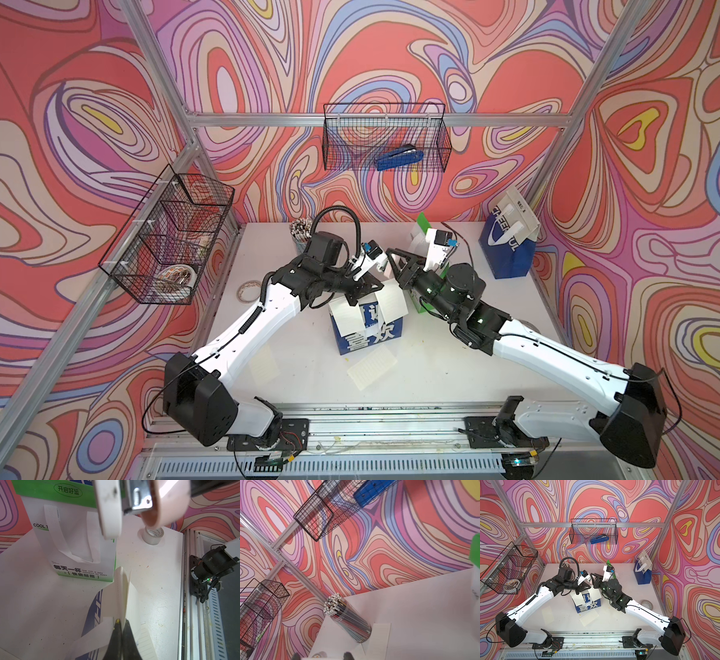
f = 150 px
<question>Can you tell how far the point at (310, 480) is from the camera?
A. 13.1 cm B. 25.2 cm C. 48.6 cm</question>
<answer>C.</answer>
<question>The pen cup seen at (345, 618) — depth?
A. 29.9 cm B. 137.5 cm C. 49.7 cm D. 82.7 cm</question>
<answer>C.</answer>
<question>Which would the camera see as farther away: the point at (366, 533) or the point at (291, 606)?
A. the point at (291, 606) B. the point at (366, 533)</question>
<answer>A.</answer>
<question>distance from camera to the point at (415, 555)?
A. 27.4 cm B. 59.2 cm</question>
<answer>B.</answer>
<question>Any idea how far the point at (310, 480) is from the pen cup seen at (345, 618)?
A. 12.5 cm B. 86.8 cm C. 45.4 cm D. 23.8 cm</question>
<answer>C.</answer>
